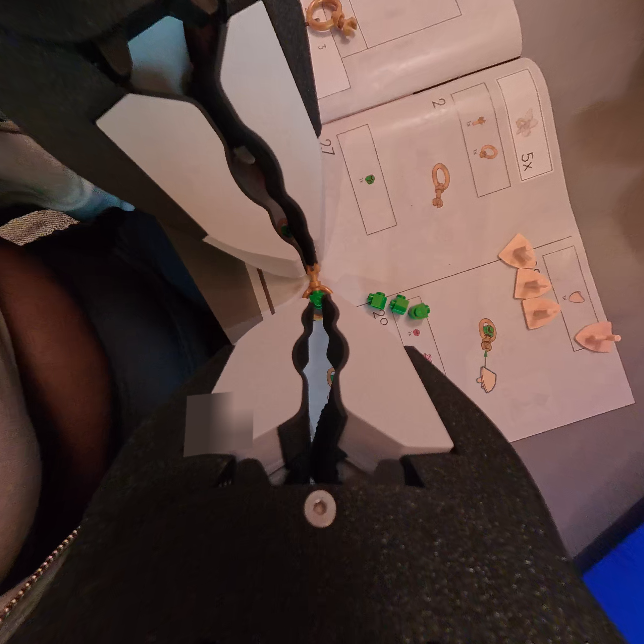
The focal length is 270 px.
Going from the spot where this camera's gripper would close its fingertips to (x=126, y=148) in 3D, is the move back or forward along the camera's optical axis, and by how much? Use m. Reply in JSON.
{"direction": "back", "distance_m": 0.065}

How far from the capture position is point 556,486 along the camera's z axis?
0.146 meters

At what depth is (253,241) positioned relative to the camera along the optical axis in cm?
11.1

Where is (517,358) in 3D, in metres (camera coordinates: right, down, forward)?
(0.106, 0.020, 0.146)

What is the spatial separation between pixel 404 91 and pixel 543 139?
7.8 centimetres

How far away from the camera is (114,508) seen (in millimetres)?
52

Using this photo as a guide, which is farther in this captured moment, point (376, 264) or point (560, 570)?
point (376, 264)

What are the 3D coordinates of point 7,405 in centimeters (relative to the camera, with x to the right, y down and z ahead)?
(-15.1, 4.0, 13.0)

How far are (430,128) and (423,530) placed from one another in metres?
0.176

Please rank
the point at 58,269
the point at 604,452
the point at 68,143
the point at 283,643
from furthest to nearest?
the point at 58,269 → the point at 604,452 → the point at 68,143 → the point at 283,643

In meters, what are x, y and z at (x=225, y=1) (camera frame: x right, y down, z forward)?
(-0.028, -0.094, 0.079)

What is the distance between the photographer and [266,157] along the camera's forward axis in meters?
0.105

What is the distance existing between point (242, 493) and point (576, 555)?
0.202m

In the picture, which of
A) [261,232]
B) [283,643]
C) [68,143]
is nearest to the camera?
[283,643]

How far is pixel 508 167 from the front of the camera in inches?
5.69

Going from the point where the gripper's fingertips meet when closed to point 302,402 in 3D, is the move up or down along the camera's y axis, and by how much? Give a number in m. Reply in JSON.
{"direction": "down", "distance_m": 0.032}

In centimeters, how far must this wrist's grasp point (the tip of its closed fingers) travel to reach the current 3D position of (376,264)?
3.8

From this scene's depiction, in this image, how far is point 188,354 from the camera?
0.256 m

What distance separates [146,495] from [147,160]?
0.090 m

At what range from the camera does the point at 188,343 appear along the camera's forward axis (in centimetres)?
26.1

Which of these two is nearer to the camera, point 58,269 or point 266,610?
point 266,610

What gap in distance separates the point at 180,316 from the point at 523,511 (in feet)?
0.928

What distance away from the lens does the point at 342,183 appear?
0.481 feet

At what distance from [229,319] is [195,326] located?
0.150m

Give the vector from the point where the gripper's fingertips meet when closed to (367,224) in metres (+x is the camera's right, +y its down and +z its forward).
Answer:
(0.026, -0.043, 0.004)

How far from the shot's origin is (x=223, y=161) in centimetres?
9.4

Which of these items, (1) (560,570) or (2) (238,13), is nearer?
(1) (560,570)
